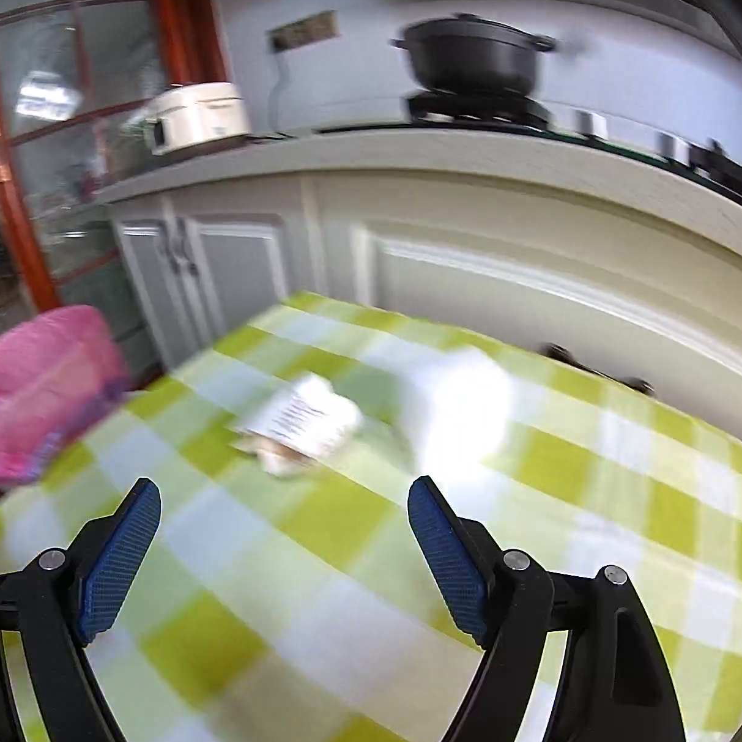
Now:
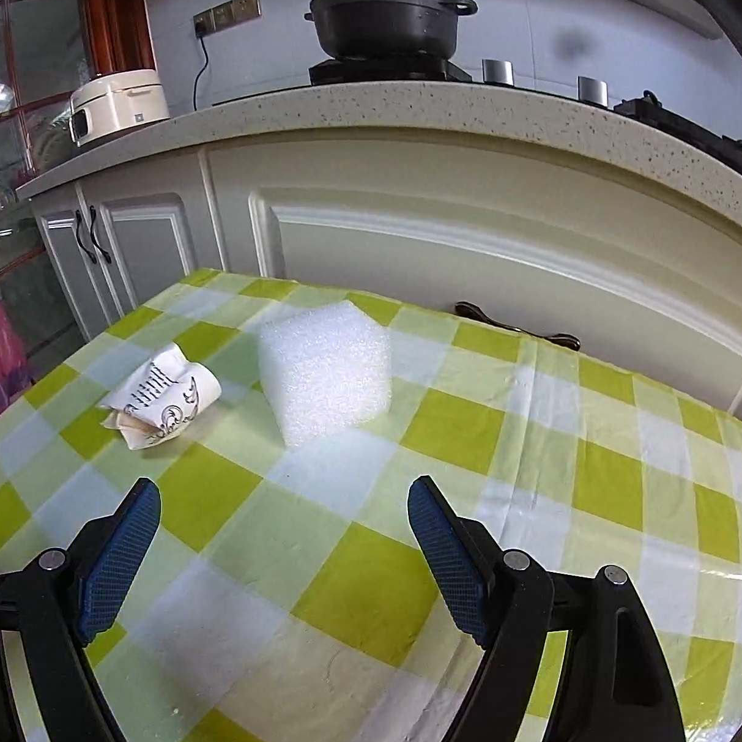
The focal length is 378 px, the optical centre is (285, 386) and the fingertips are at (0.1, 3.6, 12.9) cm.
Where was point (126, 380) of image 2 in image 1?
[263, 405]
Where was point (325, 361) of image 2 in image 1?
[450, 397]
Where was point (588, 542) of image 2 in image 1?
[655, 568]
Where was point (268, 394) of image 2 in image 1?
[397, 426]
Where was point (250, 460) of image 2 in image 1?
[389, 490]
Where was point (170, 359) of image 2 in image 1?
[316, 391]
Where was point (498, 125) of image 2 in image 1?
[596, 186]
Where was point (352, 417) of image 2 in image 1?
[474, 452]
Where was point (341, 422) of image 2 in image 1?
[462, 456]
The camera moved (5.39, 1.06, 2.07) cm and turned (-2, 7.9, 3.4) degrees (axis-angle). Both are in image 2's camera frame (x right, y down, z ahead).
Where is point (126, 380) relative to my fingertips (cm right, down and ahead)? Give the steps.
Same point in image 1: (263, 405)
Lens distortion: too large to triangulate
Depth by eye ≈ 21.8 cm
Right of the camera ≈ -9.7 cm
Down from the camera ≈ -0.3 cm
From the fingertips = (right, down, depth) − fingertips = (-9.7, -0.3, 21.8) − (0.1, 3.6, 12.9) = (-9.8, -3.9, 8.9) cm
Between the fingers? no
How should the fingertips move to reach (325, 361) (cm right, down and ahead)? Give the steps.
Same point in image 1: (450, 397)
Lens distortion: too large to triangulate
Depth by eye ≈ 19.1 cm
Right of the camera = (x − centre x) × depth / focal length = (325 − 285) × 19.1 / 378 = 2.0 cm
Down from the camera = (y − centre y) × depth / focal length = (361 − 386) × 19.1 / 378 = -1.3 cm
From the fingertips = (right, down, depth) − fingertips = (2.0, -1.3, 19.1) − (0.1, 3.6, 12.9) = (1.9, -4.9, 6.2) cm
Between the fingers? no
